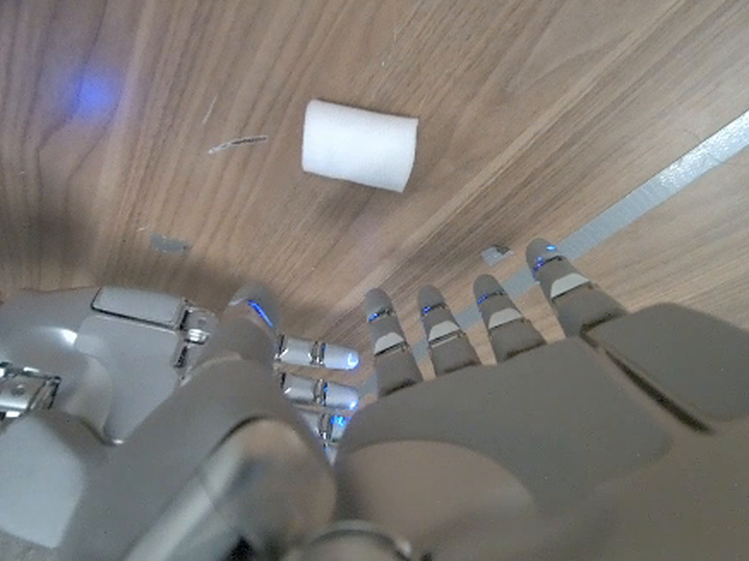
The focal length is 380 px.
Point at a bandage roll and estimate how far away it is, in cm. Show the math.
Pixel: (360, 146)
Edge pixels: (302, 135), (415, 157)
Apparent size = sqrt((415 - 302)^2 + (157 - 135)^2) = 115 px
Physical size ≈ 5.4 cm
Distance = focal length * physical size / apparent size = 380 * 5.4 / 115 = 17.8 cm
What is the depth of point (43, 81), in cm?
20.2
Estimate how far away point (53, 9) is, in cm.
17.8
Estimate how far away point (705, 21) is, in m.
0.159
